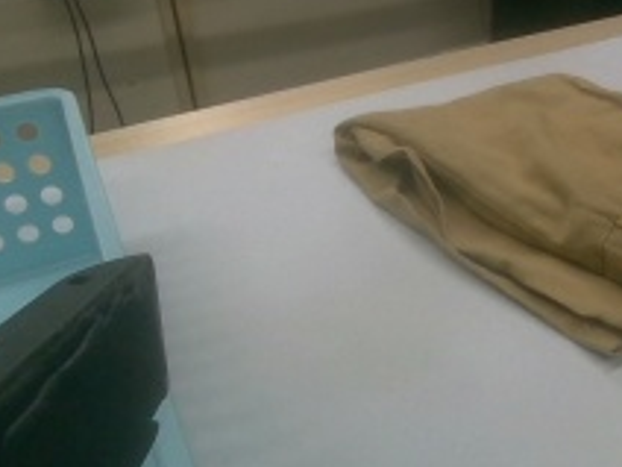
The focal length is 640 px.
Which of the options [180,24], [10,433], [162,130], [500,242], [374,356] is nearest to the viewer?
[10,433]

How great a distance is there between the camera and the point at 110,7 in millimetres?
1392

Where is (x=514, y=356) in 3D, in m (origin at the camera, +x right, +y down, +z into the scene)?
(0.081, 0.049, 0.244)

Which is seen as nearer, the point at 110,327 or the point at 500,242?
the point at 110,327

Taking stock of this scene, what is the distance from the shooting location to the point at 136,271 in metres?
0.09

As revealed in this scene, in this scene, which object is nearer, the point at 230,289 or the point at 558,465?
the point at 558,465

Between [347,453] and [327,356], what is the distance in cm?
4.7

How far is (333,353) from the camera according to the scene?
259 mm

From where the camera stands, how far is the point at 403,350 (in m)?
0.26

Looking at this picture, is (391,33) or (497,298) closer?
(497,298)

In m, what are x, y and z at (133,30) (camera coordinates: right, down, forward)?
(-0.374, -0.434, 1.428)

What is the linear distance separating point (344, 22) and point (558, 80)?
128.7 cm

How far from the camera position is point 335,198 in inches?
14.11

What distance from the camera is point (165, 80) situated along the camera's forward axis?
150.4 centimetres

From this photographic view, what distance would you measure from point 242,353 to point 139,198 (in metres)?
0.15

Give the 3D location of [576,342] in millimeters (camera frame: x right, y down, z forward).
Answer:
(108, 44, 246)

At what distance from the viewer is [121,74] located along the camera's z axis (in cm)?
145.1

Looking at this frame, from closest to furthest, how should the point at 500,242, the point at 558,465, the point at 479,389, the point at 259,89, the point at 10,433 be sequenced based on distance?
1. the point at 10,433
2. the point at 558,465
3. the point at 479,389
4. the point at 500,242
5. the point at 259,89

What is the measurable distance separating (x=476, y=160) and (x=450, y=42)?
5.233ft

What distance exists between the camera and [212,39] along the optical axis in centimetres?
151.4

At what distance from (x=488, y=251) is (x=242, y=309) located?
0.12 meters

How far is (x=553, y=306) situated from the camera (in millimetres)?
259

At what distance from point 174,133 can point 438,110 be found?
0.22m
